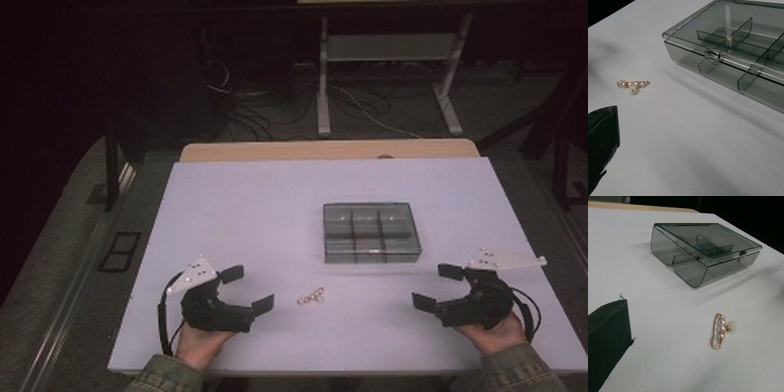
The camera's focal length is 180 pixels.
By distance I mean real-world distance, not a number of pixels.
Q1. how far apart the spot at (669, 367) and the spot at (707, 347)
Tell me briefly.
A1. Somewhere around 2.0 inches.

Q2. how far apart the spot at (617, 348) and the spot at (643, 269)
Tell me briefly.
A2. Somewhere around 8.2 inches.

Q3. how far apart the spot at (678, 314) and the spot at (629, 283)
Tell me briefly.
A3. Somewhere around 3.1 inches.

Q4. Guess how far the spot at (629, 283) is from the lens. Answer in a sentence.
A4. The depth is 9.4 inches.

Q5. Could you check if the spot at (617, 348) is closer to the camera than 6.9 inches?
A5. Yes.

